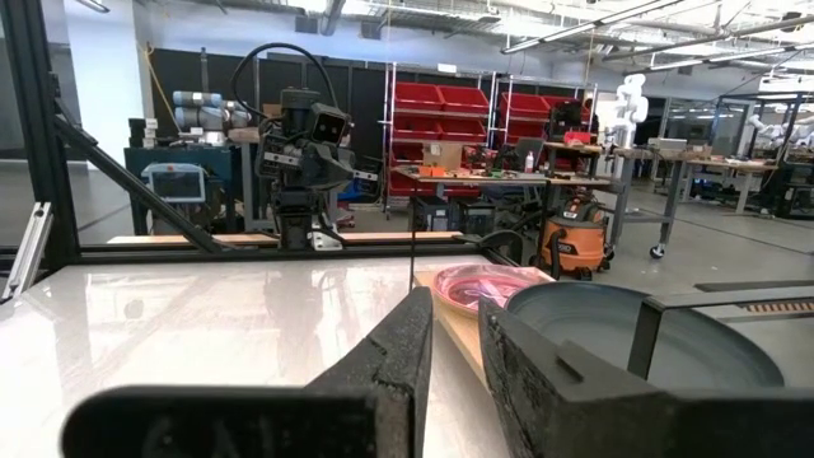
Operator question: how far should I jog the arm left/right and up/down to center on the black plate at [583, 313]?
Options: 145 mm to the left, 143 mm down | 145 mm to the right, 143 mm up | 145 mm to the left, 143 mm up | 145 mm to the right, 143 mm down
145 mm to the right, 143 mm down
